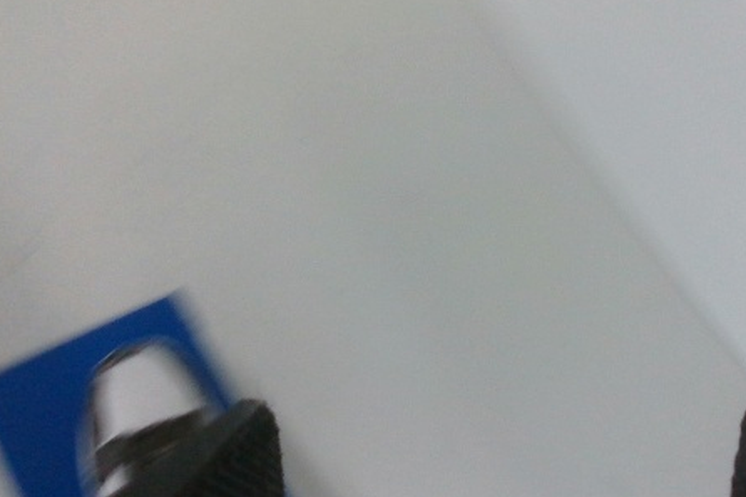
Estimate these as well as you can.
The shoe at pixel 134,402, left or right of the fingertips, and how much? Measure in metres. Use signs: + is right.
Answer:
-0.172
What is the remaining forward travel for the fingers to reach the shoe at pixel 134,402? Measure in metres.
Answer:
0.222
